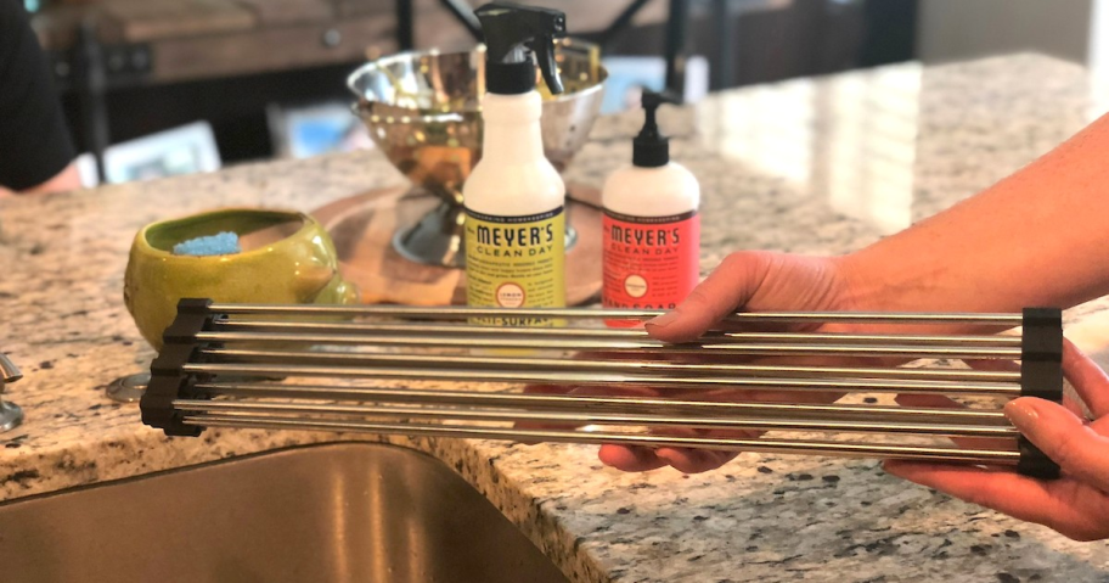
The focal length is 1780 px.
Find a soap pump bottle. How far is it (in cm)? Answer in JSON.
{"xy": [649, 225], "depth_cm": 120.5}
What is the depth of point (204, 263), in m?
1.184
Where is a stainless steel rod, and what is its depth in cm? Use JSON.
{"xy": [594, 418], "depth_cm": 101.5}
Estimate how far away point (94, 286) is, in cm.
139.6
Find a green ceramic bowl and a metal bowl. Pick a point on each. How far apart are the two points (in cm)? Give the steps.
Green ceramic bowl: pixel (235, 276), depth: about 118.3 cm
Metal bowl: pixel (452, 127), depth: about 136.2 cm
Gap in the image plane: about 17.7 cm
Depth gap = 136.2 - 118.3 = 17.9 cm
Straight-line distance = sqrt(gap in the image plane^2 + depth gap^2) = sqrt(17.7^2 + 17.9^2) = 25.2 cm
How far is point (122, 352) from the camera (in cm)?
127.5
